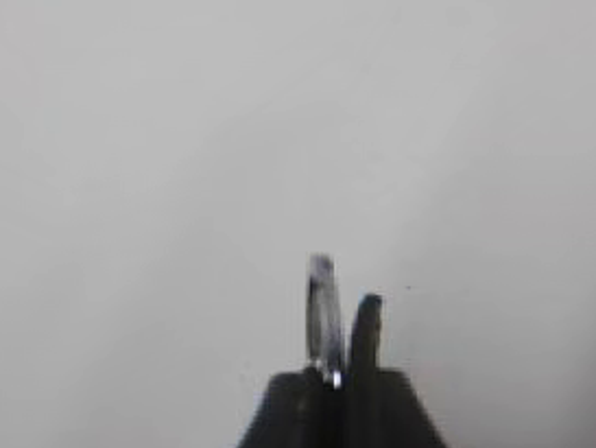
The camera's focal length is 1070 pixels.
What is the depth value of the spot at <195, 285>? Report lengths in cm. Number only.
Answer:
36.0
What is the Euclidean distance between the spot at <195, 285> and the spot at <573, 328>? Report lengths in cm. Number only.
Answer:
12.8
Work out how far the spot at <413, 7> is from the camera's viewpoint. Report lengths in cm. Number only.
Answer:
37.8
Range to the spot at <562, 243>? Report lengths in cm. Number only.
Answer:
31.2
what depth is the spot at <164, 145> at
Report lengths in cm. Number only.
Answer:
39.5
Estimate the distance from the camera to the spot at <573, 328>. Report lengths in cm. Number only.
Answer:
29.8
